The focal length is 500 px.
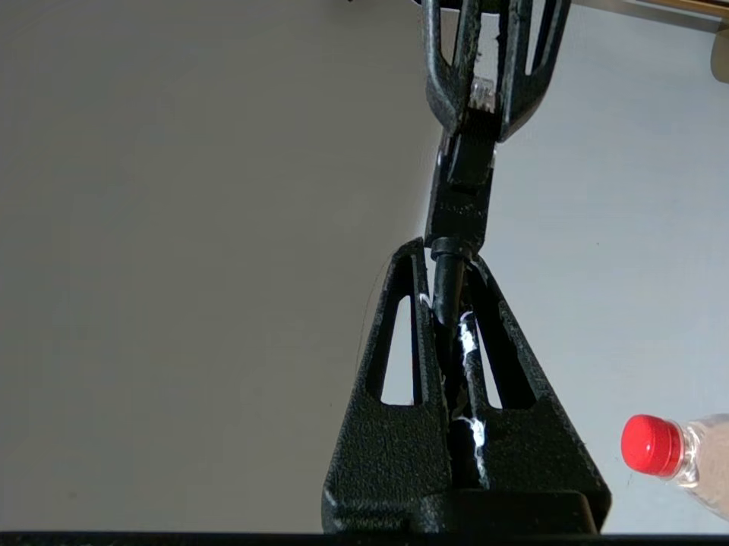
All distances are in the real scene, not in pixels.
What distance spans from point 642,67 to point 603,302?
0.857ft

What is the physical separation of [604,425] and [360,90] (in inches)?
15.78

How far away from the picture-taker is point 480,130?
0.351 ft

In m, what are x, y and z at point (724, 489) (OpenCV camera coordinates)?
(0.205, 0.124, 0.263)

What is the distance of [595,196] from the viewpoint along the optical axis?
47.9 centimetres

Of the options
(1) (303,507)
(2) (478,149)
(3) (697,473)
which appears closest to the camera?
(2) (478,149)

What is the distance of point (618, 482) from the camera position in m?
0.431

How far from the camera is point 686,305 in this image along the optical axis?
18.03 inches

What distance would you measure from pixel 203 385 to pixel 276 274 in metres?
0.119

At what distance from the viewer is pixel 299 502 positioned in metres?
0.427

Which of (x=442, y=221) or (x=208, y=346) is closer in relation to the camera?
(x=442, y=221)

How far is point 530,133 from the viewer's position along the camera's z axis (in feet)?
1.619

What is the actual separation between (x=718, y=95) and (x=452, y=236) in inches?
22.04

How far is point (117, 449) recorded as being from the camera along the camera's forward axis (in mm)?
435

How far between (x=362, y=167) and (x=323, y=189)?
4.4cm

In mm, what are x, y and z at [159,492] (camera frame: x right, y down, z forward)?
(-178, 190, 428)

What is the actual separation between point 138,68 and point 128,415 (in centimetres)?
33.8

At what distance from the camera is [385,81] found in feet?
1.642

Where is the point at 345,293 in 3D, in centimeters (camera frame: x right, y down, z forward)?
(-1.8, 1.9, 46.0)

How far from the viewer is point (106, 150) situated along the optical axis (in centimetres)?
48.8

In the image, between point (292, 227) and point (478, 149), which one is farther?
point (292, 227)

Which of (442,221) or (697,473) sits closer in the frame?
(442,221)

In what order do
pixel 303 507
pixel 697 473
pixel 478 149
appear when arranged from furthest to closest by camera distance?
pixel 303 507
pixel 697 473
pixel 478 149
